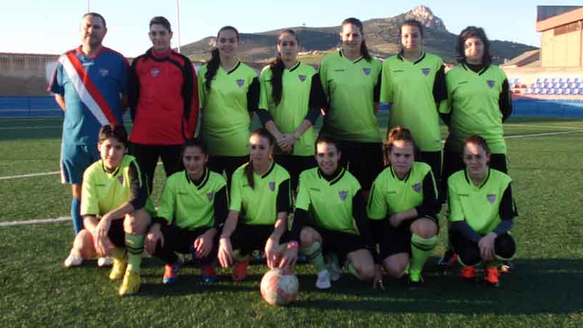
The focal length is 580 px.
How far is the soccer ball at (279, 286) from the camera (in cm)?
301.8
